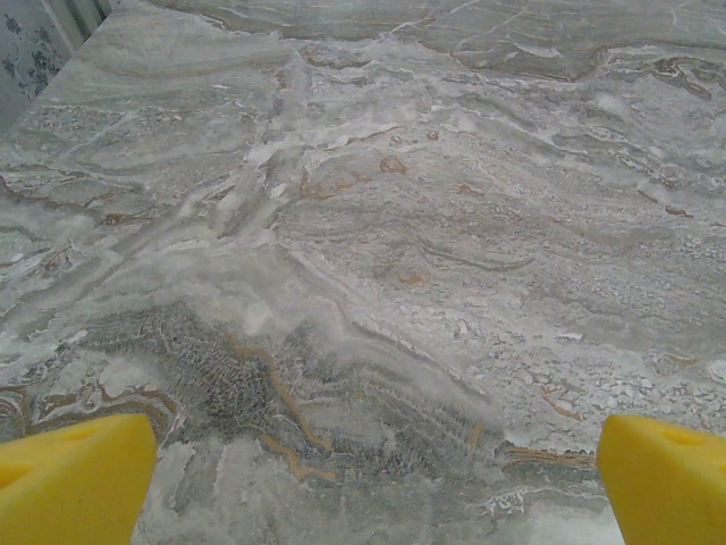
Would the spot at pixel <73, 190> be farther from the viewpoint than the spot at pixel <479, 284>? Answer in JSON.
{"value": true}
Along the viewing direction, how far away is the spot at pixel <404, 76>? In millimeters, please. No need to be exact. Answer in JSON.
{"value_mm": 287}
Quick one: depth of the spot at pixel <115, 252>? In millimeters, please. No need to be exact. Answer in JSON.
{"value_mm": 206}
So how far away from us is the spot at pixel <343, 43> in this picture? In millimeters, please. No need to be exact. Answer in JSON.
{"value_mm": 317}
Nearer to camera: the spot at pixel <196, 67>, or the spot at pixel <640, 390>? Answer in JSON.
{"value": "spot at pixel <640, 390>"}
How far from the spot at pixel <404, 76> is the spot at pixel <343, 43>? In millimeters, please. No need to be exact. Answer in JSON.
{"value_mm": 63}
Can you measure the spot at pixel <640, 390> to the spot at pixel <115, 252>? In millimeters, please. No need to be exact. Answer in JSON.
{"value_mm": 226}
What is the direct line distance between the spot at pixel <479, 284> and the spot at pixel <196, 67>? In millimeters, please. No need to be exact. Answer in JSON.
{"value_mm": 249}
